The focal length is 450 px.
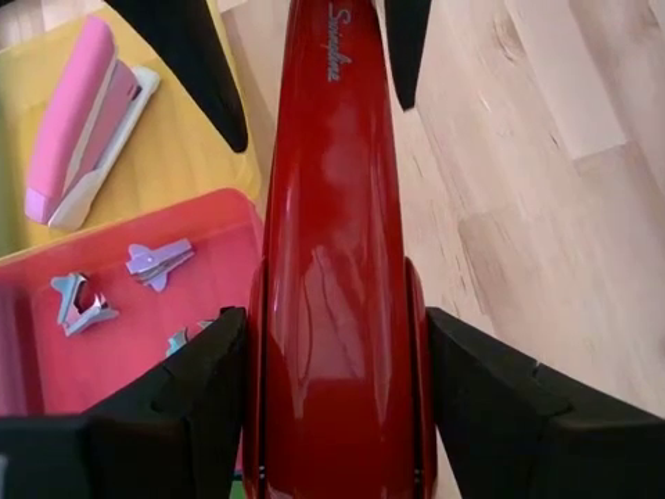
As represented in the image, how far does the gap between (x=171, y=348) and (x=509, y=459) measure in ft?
1.041

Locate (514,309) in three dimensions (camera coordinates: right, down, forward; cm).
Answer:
(13.2, 4.4, 33.7)

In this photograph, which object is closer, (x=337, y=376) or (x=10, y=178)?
(x=337, y=376)

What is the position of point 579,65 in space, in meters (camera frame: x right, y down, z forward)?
(0.189, -0.141, 0.361)

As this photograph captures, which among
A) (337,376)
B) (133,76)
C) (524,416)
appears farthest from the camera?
(133,76)

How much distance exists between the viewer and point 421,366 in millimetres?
93

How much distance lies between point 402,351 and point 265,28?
39.4cm

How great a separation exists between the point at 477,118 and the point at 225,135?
26.7 cm

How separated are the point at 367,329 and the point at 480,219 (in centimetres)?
28.5

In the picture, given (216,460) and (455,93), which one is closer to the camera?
(216,460)

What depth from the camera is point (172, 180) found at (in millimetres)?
393

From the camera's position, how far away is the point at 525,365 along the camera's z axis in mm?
76

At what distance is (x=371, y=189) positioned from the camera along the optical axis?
4.03 inches

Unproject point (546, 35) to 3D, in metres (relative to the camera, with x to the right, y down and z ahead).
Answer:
(0.168, -0.169, 0.368)

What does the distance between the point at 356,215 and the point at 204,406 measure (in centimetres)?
5.2

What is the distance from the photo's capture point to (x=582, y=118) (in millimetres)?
354

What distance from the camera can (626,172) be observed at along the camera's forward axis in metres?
0.343

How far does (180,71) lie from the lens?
137 mm

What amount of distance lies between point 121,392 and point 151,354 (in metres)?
0.335

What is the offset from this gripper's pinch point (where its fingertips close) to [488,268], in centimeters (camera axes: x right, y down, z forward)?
(11.4, -0.6, 23.5)

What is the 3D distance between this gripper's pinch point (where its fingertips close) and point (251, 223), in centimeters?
27.1

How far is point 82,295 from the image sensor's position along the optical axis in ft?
1.222

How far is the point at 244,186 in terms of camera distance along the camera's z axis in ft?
1.245

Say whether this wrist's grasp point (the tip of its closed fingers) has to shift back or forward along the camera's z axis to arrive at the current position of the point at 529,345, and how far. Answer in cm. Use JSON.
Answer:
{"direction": "forward", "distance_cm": 22.2}

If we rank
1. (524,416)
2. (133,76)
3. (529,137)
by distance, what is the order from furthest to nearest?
1. (133,76)
2. (529,137)
3. (524,416)

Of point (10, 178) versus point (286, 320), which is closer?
point (286, 320)

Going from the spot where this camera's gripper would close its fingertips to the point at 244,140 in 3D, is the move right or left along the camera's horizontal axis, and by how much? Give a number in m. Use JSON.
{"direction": "left", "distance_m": 0.032}
